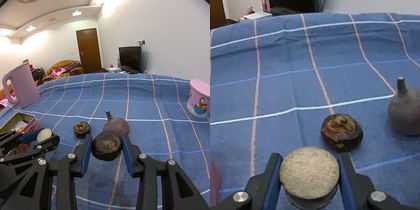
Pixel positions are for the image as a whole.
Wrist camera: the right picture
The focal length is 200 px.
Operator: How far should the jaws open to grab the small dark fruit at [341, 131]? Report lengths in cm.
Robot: 4.0 centimeters
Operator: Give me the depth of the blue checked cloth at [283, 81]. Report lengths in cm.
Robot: 28.1 centimeters
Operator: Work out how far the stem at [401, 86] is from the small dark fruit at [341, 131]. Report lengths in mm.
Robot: 72 millimeters
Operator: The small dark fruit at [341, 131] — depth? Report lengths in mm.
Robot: 176 millimeters
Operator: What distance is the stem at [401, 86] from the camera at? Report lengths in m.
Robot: 0.174 meters
